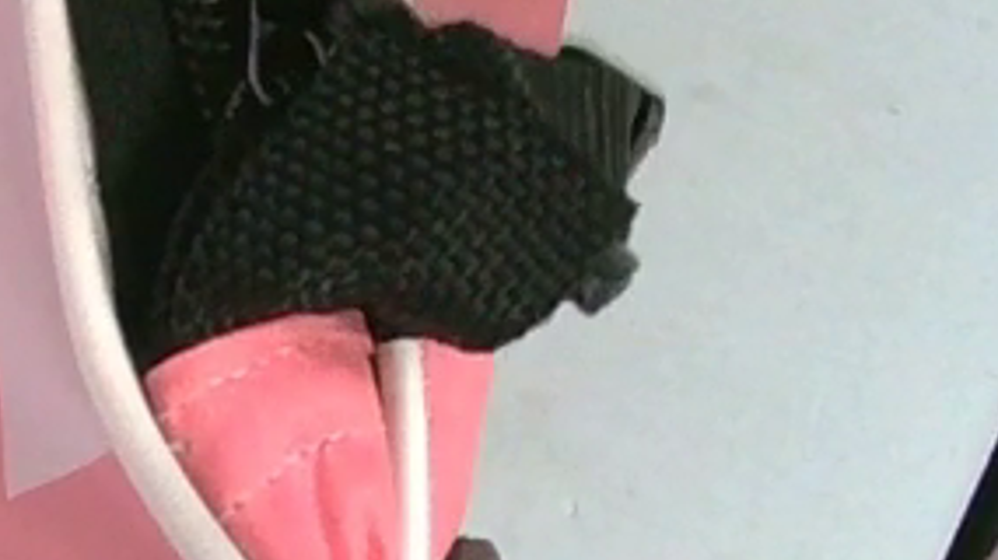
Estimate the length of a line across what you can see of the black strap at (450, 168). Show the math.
True size: about 2.8 cm
Edge pixels: (208, 174), (631, 165)
Size in pixels = sqrt((631 - 208)^2 + (174 - 165)^2) = 423 px
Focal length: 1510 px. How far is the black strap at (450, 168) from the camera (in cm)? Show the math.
Distance = focal length * true size / size in pixels = 1510 * 2.8 / 423 = 10.0 cm
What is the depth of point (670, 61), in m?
0.295
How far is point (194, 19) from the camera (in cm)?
9.8
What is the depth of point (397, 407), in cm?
9.8
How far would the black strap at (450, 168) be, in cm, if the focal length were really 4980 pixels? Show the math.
Distance = focal length * true size / size in pixels = 4980 * 2.8 / 423 = 33.0 cm
